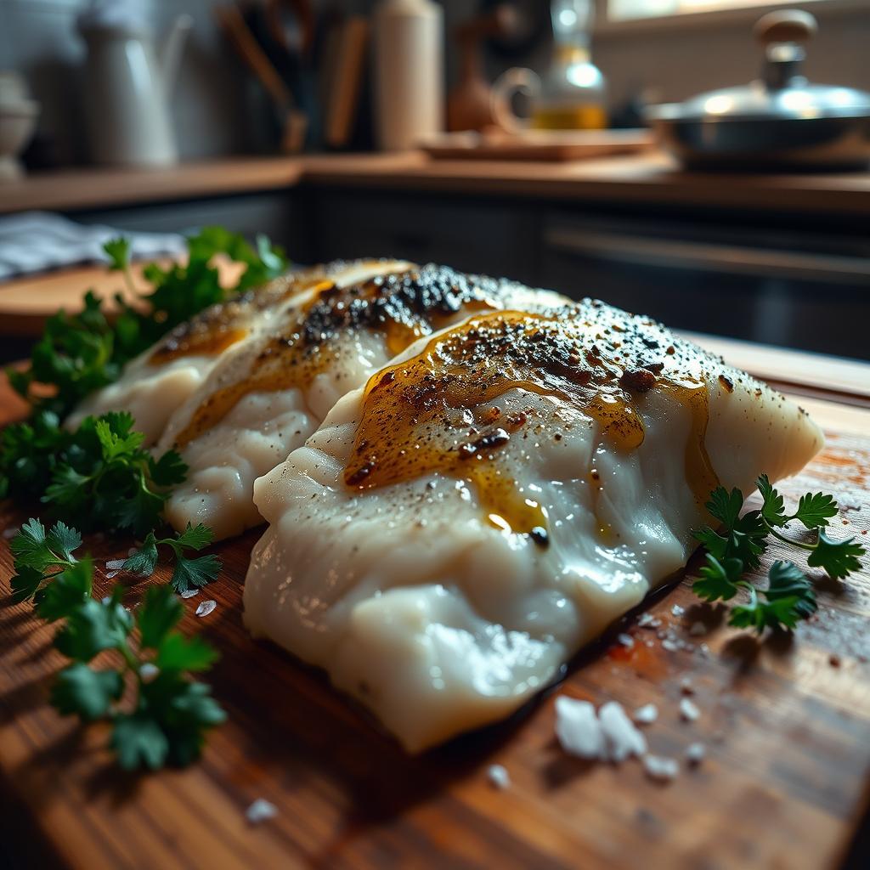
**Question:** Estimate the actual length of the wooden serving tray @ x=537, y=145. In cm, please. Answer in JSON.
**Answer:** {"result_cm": 30.0}

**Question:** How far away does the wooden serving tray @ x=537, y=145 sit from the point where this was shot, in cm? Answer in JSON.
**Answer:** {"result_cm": 152.8}

